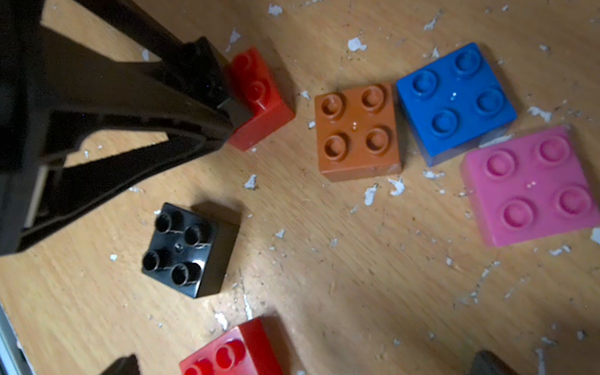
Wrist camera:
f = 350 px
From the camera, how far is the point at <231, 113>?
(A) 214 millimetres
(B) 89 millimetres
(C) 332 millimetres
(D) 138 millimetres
(D)

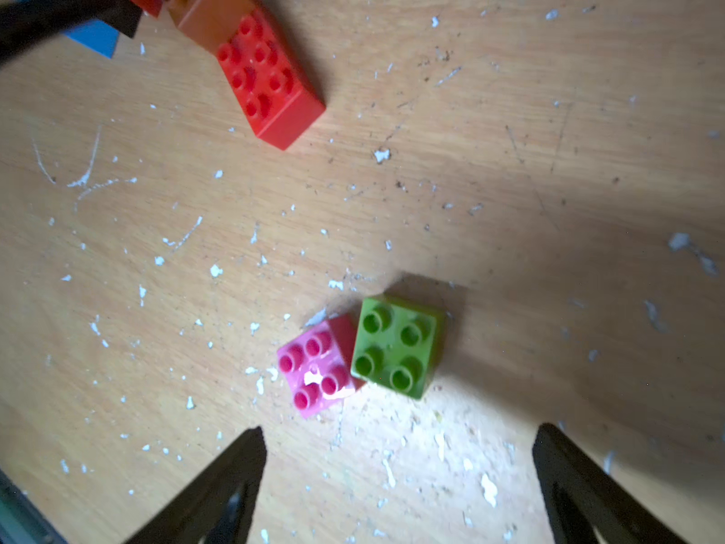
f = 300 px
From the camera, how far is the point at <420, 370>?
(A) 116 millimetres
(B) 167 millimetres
(A)

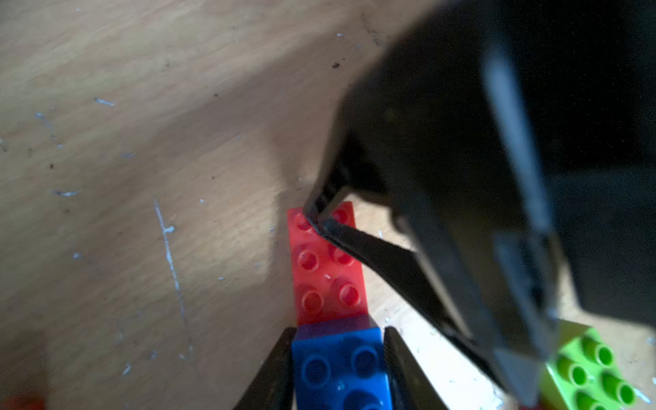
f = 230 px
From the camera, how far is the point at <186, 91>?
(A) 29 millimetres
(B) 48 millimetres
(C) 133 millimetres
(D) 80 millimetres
(C)

